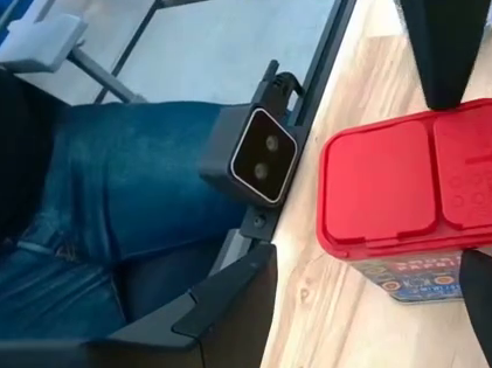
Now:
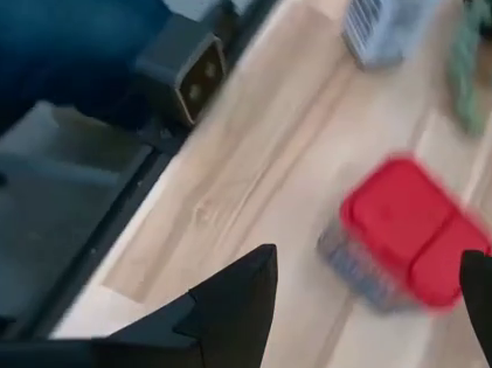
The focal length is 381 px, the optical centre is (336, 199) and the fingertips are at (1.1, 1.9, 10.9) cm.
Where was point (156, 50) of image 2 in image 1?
[209, 147]
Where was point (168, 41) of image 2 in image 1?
[217, 133]
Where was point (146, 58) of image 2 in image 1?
[203, 159]
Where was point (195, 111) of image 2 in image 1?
[274, 190]
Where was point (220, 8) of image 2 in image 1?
[265, 82]
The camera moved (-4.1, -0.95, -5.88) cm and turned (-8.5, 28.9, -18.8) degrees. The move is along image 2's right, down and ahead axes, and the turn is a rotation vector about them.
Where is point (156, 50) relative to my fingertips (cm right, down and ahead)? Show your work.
Match in image 1: (209, 147)
Lens distortion: small
Without the rotation = (209, 147) rotated by (8.5, -28.9, 18.8) degrees = (-36, -42)
Shift in x = -36 - 156 = -192 px
Pixels from centre = -36 - 336 = -372 px
Depth = (focal length · move right - pixels from centre · move ahead) / shift = (381 · (-4.1) - (-372) · (-5.88)) / (-192) = (-1562.1 - 2187.36) / (-192) = -3749.46 / (-192) = 19.5 cm
Right of the camera = (x - centre x) · depth / focal length = (156 - 336) · 19.5 / 381 = -9.2 cm
Down from the camera = (y - centre y) · depth / focal length = (50 - 199) · 19.5 / 381 = -7.6 cm
From the fingertips = (right, down, depth) - fingertips = (-9.2, -7.6, 19.5) - (1.1, 1.9, 10.9) = (-10.3, -9.5, 8.6) cm
Would closing now pinch that exact spot? no
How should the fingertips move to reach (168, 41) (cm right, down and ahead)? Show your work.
Match in image 1: (217, 133)
Lens distortion: small
Without the rotation = (217, 133) rotated by (8.5, -28.9, 18.8) degrees = (-16, -54)
Shift in x = -16 - 168 = -184 px
Pixels from centre = -16 - 336 = -352 px
Depth = (focal length · move right - pixels from centre · move ahead) / shift = (381 · (-4.1) - (-352) · (-5.88)) / (-184) = (-1562.1 - 2069.76) / (-184) = -3631.86 / (-184) = 19.7 cm
Right of the camera ≈ -8.8 cm
Down from the camera ≈ -8.3 cm
From the fingertips = (right, down, depth) - fingertips = (-8.8, -8.3, 19.7) - (1.1, 1.9, 10.9) = (-9.9, -10.2, 8.8) cm
Would closing now pinch that exact spot? no
